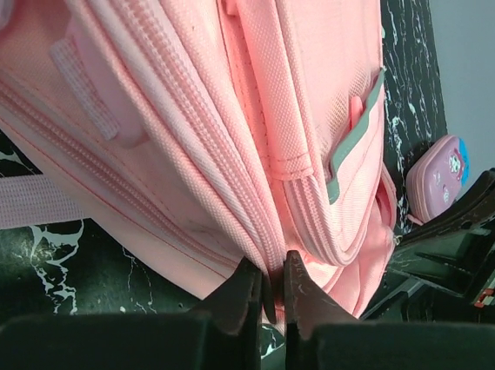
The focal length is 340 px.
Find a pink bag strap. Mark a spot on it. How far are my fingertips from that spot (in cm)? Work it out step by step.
Where the fingertips would meet: at (272, 255), depth ~ 14.9 cm
Pink bag strap: at (29, 199), depth ~ 17.2 cm
Forward = object depth - fingertip depth = 17.2 - 14.9 = 2.3 cm
Right of the fingertips ~ -12.6 cm
Down from the fingertips ~ -2.6 cm
Straight-line distance = sqrt(forward**2 + right**2 + down**2) = sqrt(2.3**2 + (-12.6)**2 + (-2.6)**2) = 13.1 cm
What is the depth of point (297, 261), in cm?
12.2
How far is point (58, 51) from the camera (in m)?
0.09
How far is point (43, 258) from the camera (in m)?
0.17
